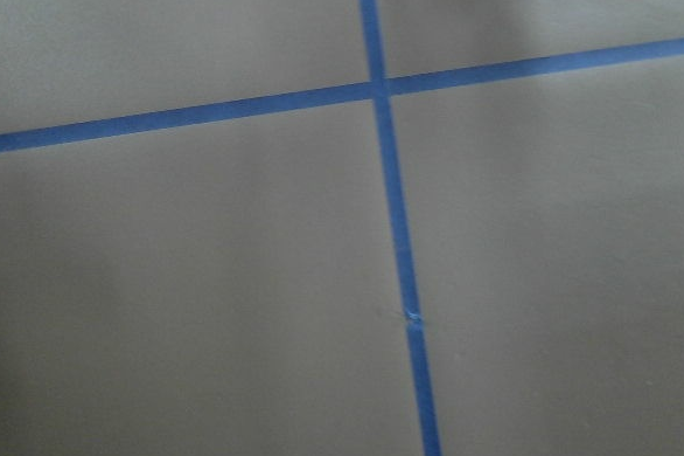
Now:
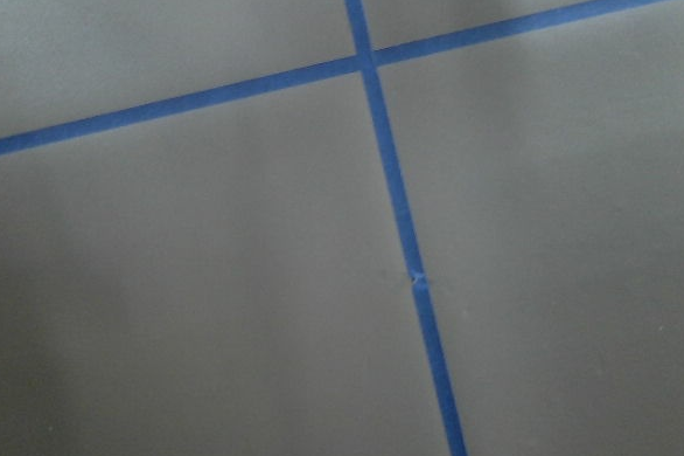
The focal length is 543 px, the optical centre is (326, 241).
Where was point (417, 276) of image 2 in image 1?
[412, 316]
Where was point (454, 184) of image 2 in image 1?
[458, 223]
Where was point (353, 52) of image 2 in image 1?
[366, 78]
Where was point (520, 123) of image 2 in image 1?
[529, 166]
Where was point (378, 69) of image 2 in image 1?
[391, 98]
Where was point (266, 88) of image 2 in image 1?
[272, 108]
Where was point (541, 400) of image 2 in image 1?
[528, 449]
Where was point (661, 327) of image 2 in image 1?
[651, 383]
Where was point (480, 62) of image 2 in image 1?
[494, 101]
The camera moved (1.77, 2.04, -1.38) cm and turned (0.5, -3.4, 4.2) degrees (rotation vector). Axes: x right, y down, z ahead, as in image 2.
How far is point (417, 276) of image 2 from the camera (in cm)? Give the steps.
Same point in image 1: (412, 316)
Lens distortion: small
With the camera's turn undone = (412, 316) rotated by (-0.5, 3.4, -4.2) degrees = (451, 314)
Shift in y = 314 - 276 = 38 px
Pixels from centre = 314 - 241 = 73 px
Depth = (focal length × move down - pixels from centre × move ahead) / shift = (543 × 2.04 - 73 × (-1.38)) / 38 = (1107.72 - (-100.74)) / 38 = 1208.46 / 38 = 31.8 cm
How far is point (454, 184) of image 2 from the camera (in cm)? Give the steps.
Same point in image 1: (458, 223)
Lens distortion: small
With the camera's turn undone = (458, 223) rotated by (-0.5, 3.4, -4.2) degrees = (491, 217)
Shift in x = 491 - 454 = 37 px
Pixels from centre = 491 - 326 = 165 px
Depth = (focal length × move right - pixels from centre × move ahead) / shift = (543 × 1.77 - 165 × (-1.38)) / 37 = (961.11 - (-227.7)) / 37 = 1188.81 / 37 = 32.1 cm
